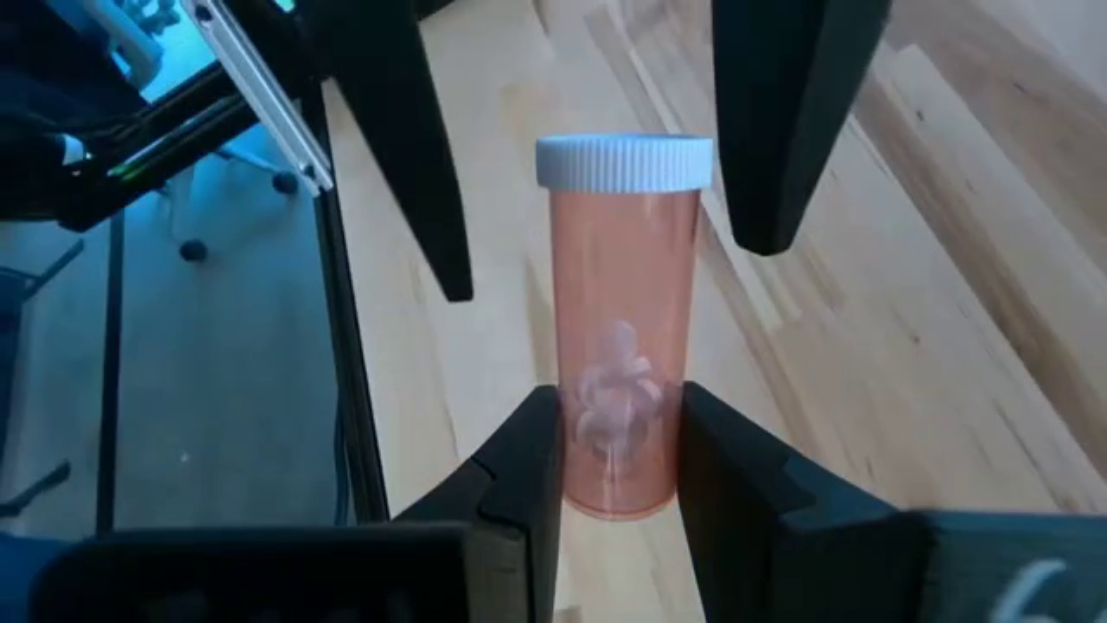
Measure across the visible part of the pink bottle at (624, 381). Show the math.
Real size ~ 6.2 cm
Endpoints: (624, 135), (624, 518)
Size in pixels = 518 - 135 = 383 px
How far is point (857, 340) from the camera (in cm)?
25.6
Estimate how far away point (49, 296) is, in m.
1.976
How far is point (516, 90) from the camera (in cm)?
37.5
